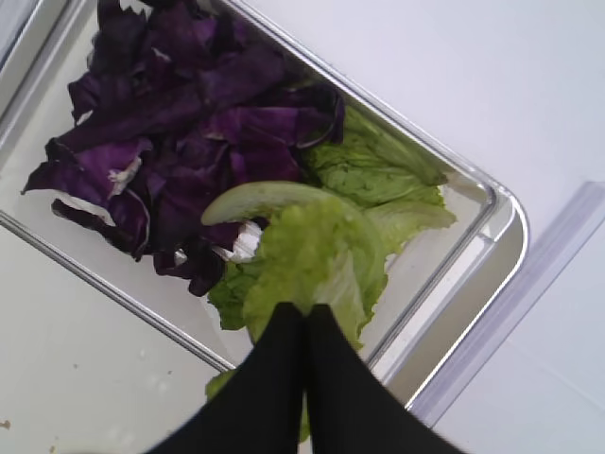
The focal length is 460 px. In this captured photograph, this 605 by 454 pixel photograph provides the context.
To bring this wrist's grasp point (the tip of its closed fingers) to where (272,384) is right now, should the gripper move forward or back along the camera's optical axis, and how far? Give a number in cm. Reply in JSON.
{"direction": "back", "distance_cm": 4.0}

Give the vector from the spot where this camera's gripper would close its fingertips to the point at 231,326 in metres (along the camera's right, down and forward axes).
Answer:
(-0.036, 0.023, 0.107)

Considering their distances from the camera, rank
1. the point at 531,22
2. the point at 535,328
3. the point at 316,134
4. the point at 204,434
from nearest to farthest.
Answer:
the point at 204,434 → the point at 316,134 → the point at 531,22 → the point at 535,328

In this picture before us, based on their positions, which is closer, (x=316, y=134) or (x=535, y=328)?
(x=316, y=134)

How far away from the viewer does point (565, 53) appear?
0.753 feet

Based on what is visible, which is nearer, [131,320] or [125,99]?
[125,99]

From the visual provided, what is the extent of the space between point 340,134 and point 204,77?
65 mm

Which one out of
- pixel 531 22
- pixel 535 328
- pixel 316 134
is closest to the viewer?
pixel 316 134

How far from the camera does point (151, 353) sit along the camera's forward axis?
0.842 feet

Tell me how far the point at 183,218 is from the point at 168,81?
66 mm

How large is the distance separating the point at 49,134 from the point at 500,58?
0.765 feet

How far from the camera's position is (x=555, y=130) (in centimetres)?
23.5

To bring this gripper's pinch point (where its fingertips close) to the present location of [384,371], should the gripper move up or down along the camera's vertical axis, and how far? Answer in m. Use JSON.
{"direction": "down", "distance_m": 0.053}

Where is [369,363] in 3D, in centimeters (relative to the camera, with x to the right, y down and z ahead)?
(3.5, 8.2, 25.2)

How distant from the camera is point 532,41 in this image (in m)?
0.229

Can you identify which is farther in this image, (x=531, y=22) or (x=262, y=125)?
(x=531, y=22)

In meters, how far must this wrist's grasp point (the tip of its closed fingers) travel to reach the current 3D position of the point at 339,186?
0.107

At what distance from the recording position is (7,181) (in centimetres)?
24.7

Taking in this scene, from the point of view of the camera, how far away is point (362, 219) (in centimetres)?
21.2

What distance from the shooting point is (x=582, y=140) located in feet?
0.771

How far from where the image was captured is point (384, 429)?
6.6 cm

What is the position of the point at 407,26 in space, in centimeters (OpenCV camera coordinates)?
(5.1, -9.2, 23.0)

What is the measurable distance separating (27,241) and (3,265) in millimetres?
20

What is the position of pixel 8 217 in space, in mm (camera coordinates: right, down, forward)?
(-159, 2, 250)

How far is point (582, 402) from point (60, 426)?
29.2 cm

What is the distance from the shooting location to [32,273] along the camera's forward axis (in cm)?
25.3
